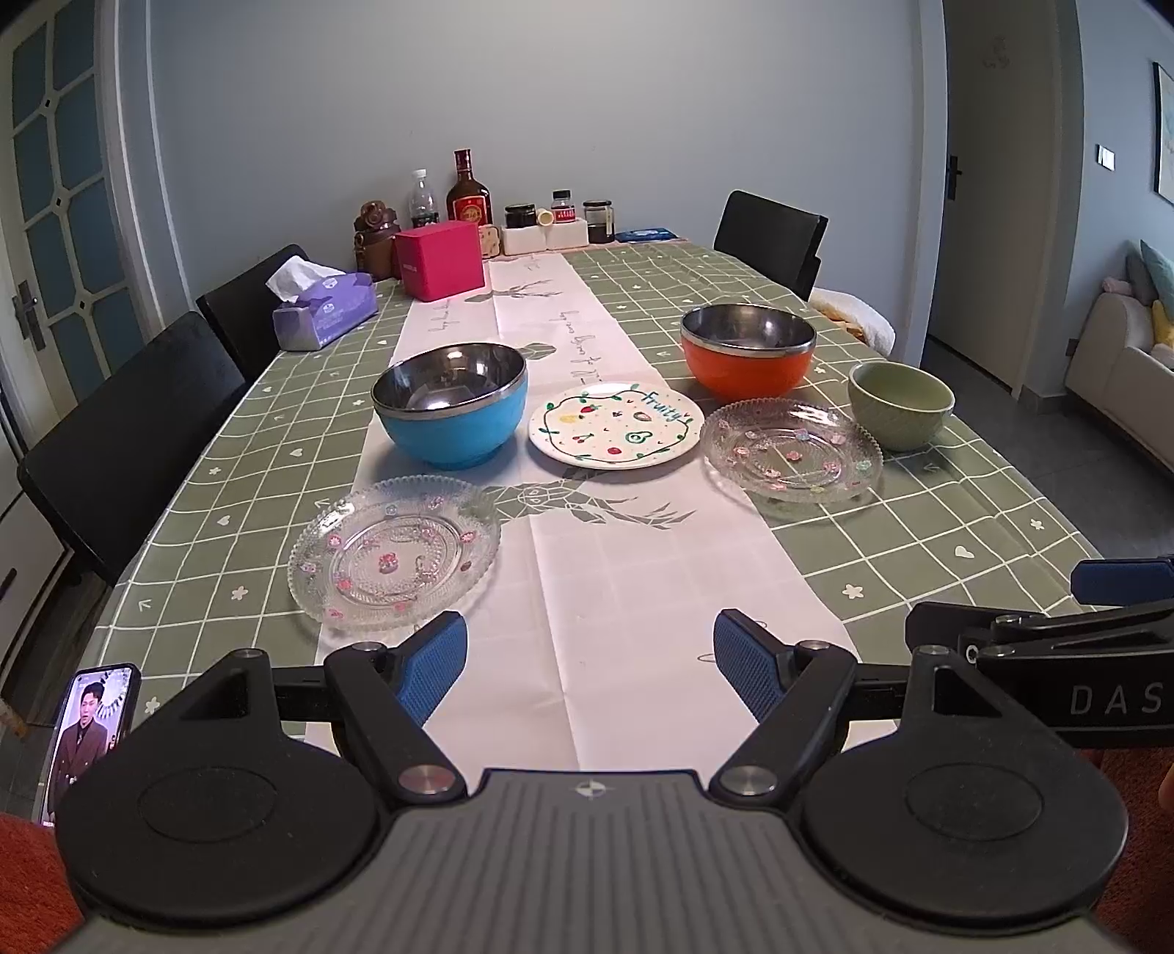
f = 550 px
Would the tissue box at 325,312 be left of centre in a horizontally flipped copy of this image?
no
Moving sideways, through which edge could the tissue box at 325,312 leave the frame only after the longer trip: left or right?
right
